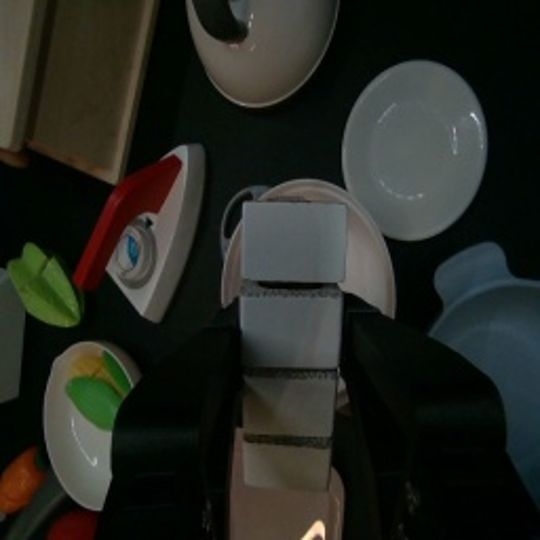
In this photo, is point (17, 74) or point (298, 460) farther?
point (17, 74)

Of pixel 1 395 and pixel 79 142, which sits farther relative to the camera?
pixel 1 395

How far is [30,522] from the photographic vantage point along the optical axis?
1.039 ft

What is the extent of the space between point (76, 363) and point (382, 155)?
1.008 feet

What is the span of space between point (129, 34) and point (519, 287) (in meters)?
0.353

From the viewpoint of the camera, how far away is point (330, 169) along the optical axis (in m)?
0.276

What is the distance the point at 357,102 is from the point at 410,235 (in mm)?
89

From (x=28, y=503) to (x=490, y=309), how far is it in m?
0.440

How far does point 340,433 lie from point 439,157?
179 mm

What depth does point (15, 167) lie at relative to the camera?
1.231 feet

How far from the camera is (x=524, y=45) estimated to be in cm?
23.7

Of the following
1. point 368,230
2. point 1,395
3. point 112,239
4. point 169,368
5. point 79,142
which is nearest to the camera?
point 169,368

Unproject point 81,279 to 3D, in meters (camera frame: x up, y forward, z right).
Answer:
(-0.007, 0.259, -0.150)

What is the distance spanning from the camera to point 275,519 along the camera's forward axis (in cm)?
27.9

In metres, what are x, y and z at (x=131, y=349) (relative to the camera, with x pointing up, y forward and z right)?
(-0.060, 0.325, -0.138)

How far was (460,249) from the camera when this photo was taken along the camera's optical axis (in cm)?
24.7

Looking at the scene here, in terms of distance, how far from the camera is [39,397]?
0.361 meters

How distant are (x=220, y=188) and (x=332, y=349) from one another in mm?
218

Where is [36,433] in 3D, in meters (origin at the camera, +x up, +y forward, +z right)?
(-0.136, 0.360, -0.258)

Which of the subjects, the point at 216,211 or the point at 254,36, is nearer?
the point at 254,36

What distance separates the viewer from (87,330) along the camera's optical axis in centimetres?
34.1

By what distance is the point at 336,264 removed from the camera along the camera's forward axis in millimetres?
105

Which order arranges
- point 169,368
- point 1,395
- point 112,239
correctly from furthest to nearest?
point 1,395 → point 112,239 → point 169,368
